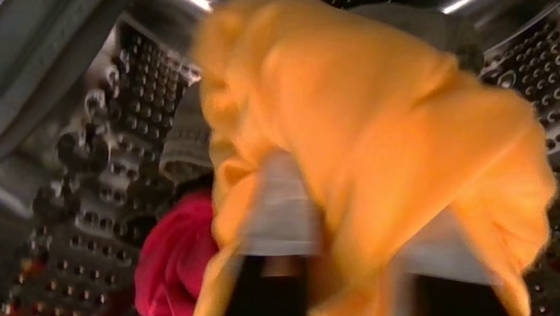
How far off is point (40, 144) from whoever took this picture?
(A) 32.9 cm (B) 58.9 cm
A
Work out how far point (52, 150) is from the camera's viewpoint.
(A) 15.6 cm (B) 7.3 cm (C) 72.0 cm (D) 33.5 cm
D
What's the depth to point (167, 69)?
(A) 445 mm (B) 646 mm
A
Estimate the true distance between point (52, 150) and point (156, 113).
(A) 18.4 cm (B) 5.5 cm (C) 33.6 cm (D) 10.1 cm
D
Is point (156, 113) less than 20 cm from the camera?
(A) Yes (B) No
B
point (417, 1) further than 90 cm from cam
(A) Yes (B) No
B
